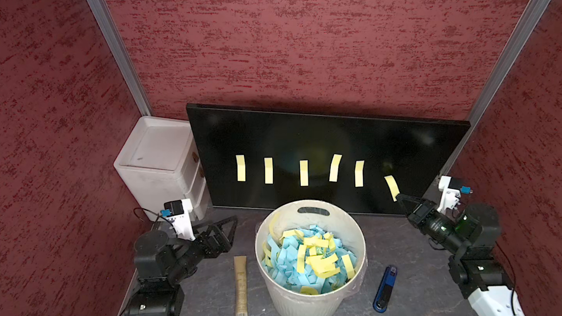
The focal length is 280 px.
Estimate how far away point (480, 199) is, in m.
1.03
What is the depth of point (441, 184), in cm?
65.0
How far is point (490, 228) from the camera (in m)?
0.51
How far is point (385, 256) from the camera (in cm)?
97.8
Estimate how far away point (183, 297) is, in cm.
53.6
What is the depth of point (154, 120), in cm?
102.8
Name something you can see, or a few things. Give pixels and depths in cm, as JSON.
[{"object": "beige plastic waste bin", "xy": [300, 309], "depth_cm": 68.7}]
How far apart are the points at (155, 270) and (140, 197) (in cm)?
56.8
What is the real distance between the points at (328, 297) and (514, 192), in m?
0.70
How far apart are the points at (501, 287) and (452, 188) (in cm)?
22.5
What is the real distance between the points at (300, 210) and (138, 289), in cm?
41.7
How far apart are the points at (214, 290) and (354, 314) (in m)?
0.44
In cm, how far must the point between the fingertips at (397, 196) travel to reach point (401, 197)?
1.0
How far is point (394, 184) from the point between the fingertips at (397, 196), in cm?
3.4
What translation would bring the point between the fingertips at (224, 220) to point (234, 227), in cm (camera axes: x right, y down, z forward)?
3.5, 1.1, -4.5
